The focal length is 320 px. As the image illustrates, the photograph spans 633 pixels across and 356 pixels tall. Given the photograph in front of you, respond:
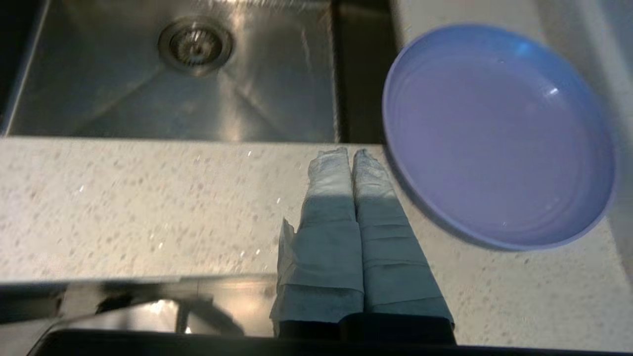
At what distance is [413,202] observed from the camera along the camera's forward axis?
0.255m

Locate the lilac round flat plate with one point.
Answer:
(500, 136)
